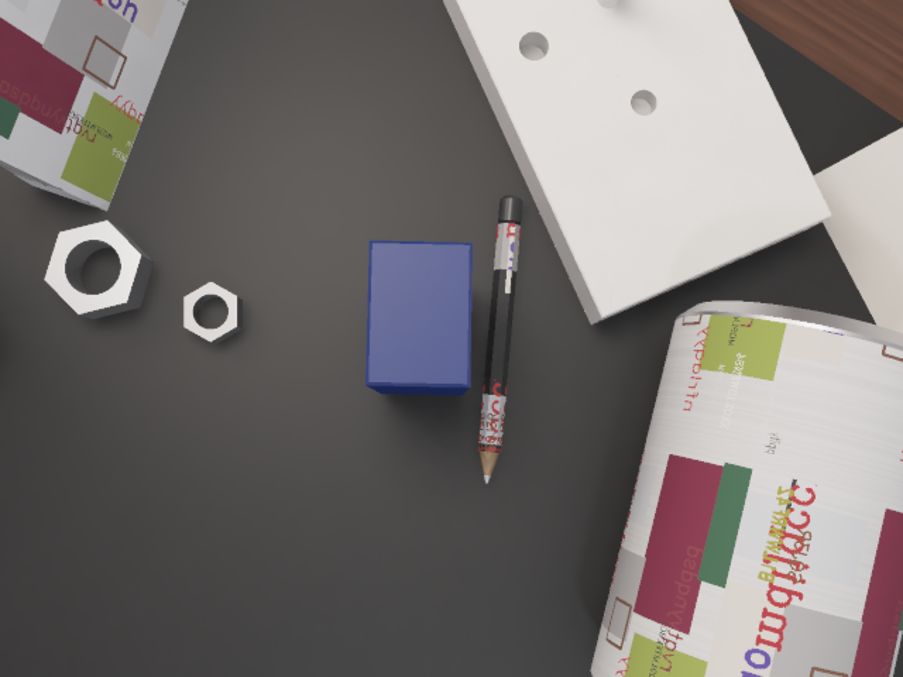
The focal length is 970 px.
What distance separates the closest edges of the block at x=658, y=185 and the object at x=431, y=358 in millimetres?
About 31mm.
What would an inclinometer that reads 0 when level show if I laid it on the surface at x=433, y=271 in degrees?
About 0 deg.
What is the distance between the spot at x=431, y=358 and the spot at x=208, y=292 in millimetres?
About 96mm.
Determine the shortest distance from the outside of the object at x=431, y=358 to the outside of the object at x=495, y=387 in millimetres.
About 6mm.
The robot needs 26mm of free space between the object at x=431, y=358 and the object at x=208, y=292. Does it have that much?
Yep.
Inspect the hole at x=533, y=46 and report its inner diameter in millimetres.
About 9mm.
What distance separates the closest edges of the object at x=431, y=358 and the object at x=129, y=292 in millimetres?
About 73mm.
